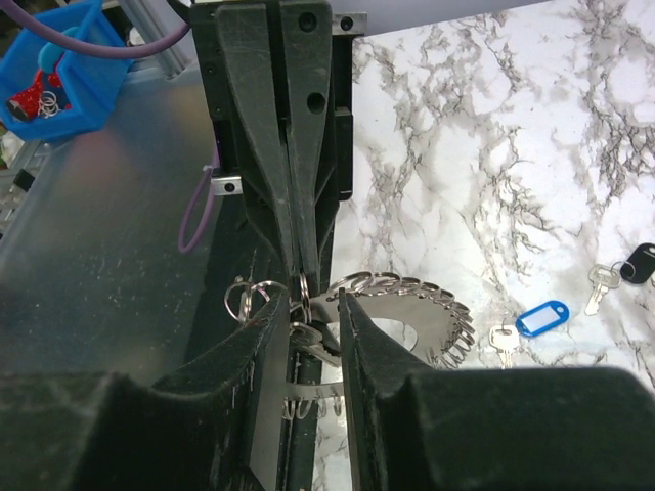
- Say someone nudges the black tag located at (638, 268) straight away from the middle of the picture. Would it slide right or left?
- Right
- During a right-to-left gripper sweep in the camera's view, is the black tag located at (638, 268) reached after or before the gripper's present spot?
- Before
